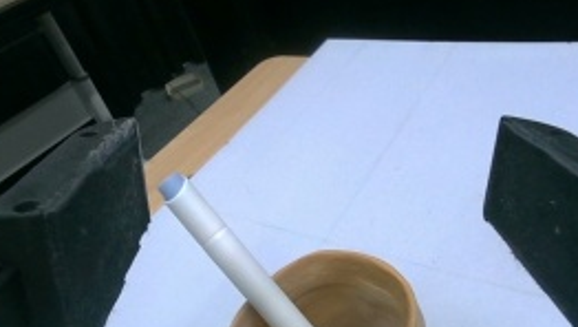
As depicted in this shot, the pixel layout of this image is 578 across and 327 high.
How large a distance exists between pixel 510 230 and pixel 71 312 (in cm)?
8.4

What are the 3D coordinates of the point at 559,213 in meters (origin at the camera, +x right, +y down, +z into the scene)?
(0.048, 0.009, 0.084)

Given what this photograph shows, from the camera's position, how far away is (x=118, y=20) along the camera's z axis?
1996mm

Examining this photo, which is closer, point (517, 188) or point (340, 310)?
point (517, 188)

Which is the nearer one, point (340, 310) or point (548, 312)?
point (340, 310)

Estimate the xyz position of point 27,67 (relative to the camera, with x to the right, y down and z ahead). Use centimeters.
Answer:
(-83.9, -30.8, 154.0)

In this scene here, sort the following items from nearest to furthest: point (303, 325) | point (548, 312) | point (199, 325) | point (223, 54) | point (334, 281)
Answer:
point (303, 325), point (334, 281), point (548, 312), point (199, 325), point (223, 54)

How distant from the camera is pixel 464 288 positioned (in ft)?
0.84

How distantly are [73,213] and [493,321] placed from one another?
22.4 centimetres

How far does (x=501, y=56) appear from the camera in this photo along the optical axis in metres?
0.44

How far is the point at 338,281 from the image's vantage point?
20.3cm

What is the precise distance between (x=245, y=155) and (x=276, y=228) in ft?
0.34

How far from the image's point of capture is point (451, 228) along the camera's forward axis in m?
0.29

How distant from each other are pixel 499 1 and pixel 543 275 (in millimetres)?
896

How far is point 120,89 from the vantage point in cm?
206.9

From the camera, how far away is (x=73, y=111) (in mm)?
1628

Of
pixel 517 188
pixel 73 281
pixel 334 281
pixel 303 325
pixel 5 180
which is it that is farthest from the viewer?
pixel 5 180

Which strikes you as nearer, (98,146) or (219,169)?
(98,146)

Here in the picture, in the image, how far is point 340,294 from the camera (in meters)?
0.21

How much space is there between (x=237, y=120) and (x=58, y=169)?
0.43 m

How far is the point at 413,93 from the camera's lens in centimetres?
42.8

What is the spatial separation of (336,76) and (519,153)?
406mm

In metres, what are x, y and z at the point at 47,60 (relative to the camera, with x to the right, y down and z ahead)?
(-0.799, -0.339, 1.589)
